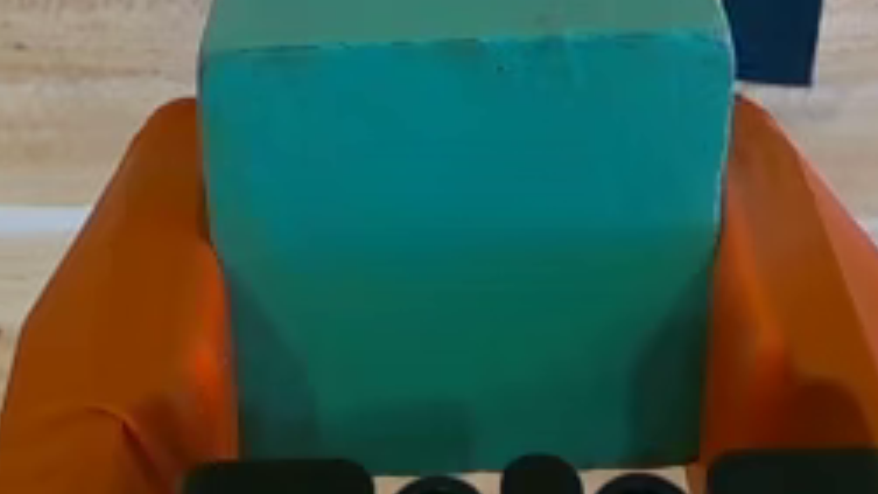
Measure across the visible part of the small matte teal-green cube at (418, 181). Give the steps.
True size ≈ 4.1 cm
Edge pixels: (207, 188), (721, 171)
Apparent size = √((721 - 207)² + (188 - 171)²) = 514 px
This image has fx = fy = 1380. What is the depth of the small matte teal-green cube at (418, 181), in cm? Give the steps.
Distance = focal length × true size / apparent size = 1380 × 4.1 / 514 = 11.0 cm
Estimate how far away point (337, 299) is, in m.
0.115
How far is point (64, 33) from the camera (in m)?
0.251
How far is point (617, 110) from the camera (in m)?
0.108
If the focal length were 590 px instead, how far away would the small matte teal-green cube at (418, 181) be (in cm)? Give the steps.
Distance = focal length × true size / apparent size = 590 × 4.1 / 514 = 4.7 cm
